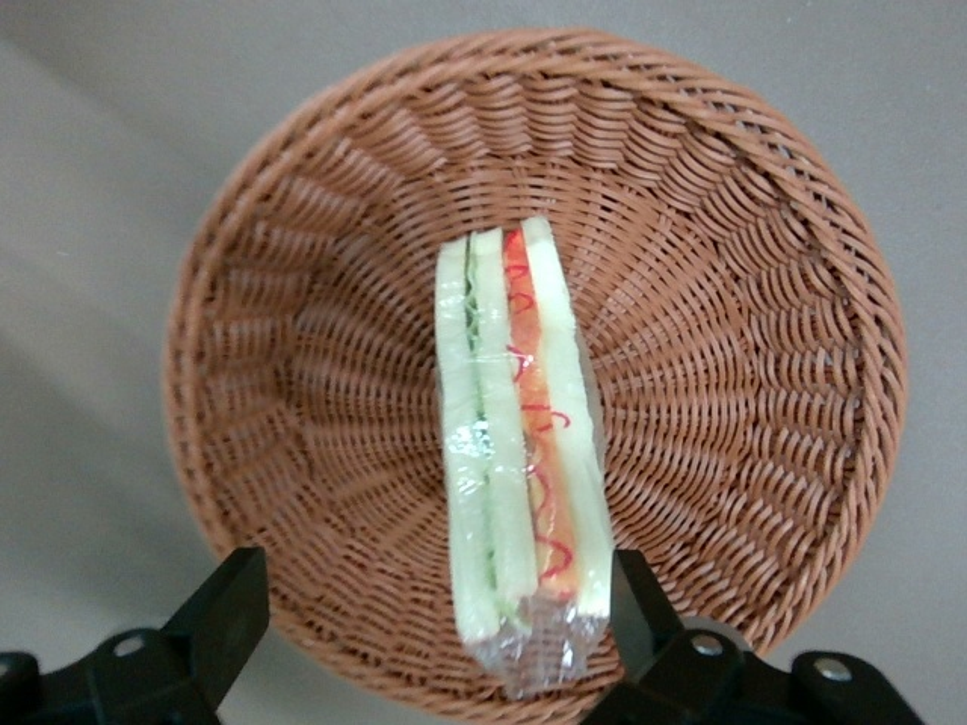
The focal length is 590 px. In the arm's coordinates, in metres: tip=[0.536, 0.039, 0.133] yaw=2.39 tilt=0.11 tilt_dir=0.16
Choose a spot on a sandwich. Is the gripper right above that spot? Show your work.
Sandwich: pixel (522, 470)
Spot straight below the gripper: (452, 521)
Offset right in the picture: about 0.022 m
Offset up in the picture: about 0.015 m
Picture right, in the arm's axes = (cos(yaw), sin(yaw)) = (cos(2.39), sin(2.39)) = (-0.731, 0.683)
Picture up, in the arm's axes = (-sin(yaw), cos(yaw)) = (-0.683, -0.731)
Move = offset right * picture right + offset up * picture up = 0.022 * (-0.731, 0.683) + 0.015 * (-0.683, -0.731) = (-0.026, 0.004) m
New position = tip + move = (0.536, 0.039) + (-0.026, 0.004) = (0.510, 0.043) m
Length of the move = sqrt((-0.026)^2 + 0.004^2) = 0.026 m
Lined up (within 0.02 m)? 0.026 >= 0.02, so no
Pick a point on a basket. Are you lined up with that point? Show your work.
Basket: pixel (302, 378)
Spot straight below the gripper: (452, 521)
Offset right in the picture: about -0.084 m
Offset up in the picture: about 0.019 m
Picture right, in the arm's axes = (cos(yaw), sin(yaw)) = (cos(2.39), sin(2.39)) = (-0.731, 0.683)
Picture up, in the arm's axes = (-sin(yaw), cos(yaw)) = (-0.683, -0.731)
Move = offset right * picture right + offset up * picture up = -0.084 * (-0.731, 0.683) + 0.019 * (-0.683, -0.731) = (0.048, -0.071) m
New position = tip + move = (0.536, 0.039) + (0.048, -0.071) = (0.584, -0.032) m
Length of the move = sqrt(0.048^2 + (-0.071)^2) = 0.086 m
Lined up (within 0.02 m)? 0.086 >= 0.02, so no
